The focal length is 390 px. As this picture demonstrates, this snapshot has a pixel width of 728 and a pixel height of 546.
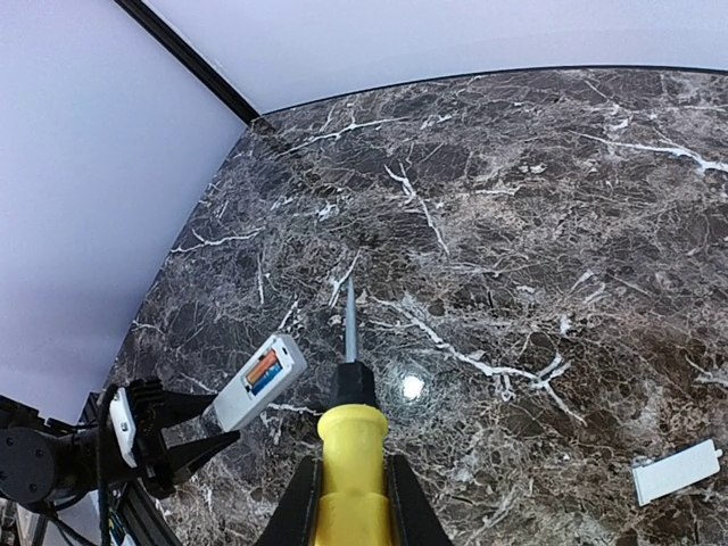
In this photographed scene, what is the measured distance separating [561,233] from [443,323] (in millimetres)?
131

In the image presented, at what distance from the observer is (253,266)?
529 millimetres

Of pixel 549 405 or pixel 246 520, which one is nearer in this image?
pixel 549 405

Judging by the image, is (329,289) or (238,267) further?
(238,267)

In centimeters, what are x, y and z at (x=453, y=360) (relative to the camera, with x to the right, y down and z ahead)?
(8.2, 7.1, 31.0)

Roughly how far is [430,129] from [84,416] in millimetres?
834

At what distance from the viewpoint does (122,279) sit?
702 mm

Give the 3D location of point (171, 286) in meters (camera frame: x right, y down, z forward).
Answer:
(-0.329, 0.022, 0.654)

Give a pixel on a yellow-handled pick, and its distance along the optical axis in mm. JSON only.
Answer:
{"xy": [352, 439], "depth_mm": 90}

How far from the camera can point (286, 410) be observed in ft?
1.241

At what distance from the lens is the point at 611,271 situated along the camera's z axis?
0.265 m

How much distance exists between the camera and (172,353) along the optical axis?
54.8 centimetres

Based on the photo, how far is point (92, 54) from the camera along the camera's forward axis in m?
0.569

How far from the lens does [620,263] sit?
10.34 inches

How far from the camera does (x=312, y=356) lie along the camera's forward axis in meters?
0.395

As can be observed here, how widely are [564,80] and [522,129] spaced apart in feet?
0.322

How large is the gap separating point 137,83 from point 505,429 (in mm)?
855

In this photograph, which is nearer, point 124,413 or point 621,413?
point 621,413
